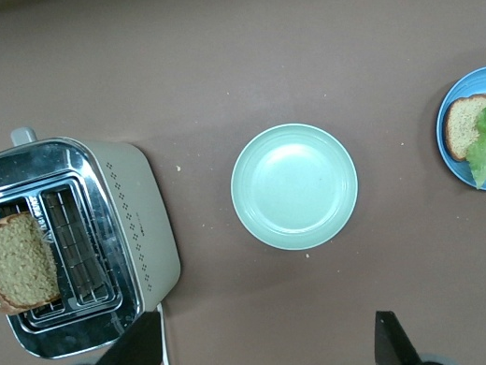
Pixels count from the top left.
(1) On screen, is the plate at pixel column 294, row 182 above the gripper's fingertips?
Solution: yes
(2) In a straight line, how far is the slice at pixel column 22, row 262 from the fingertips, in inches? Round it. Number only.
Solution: 15
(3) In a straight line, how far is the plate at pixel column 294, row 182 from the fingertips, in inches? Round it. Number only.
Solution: 17
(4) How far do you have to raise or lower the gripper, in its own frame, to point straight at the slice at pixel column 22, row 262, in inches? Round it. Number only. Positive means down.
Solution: 2
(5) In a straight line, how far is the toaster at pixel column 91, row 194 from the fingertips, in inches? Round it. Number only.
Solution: 13
